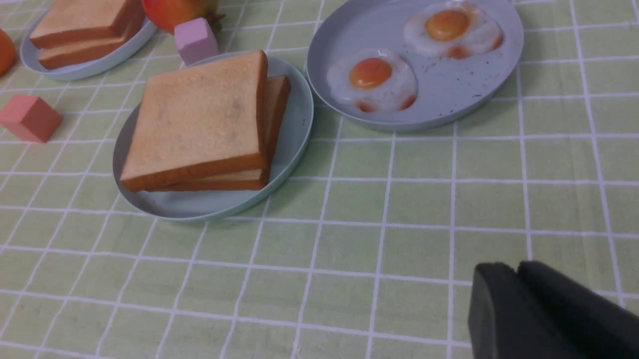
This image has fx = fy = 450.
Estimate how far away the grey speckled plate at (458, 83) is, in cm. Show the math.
Actual size: about 17.9 cm
Edge pixels: (307, 65), (515, 65)
Size in the image = 515 - 307 = 208 px
Depth = focal length * actual size / size in the image = 450 * 17.9 / 208 = 38.7 cm
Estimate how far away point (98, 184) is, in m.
0.423
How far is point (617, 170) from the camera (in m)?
0.311
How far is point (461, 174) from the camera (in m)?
0.338
